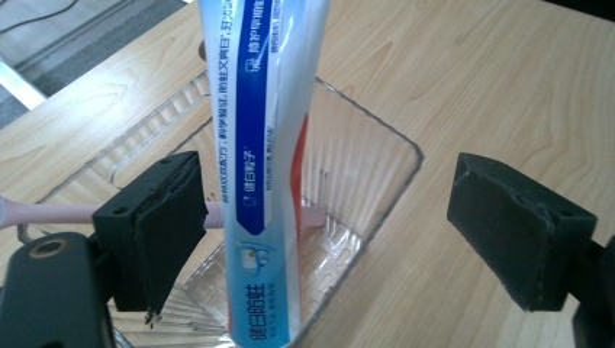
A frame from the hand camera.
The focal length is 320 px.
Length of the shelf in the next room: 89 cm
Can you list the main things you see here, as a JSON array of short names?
["toothpaste tube", "clear ribbed container", "pale pink handle", "table", "black gripper fingers"]

At what distance from the camera does the pale pink toothbrush handle located at column 45, row 213 appear?
95 millimeters

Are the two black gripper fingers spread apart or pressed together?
Spread apart

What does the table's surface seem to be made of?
Light wood or wood-look laminate

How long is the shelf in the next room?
The shelf in the next room is 89 cm long.

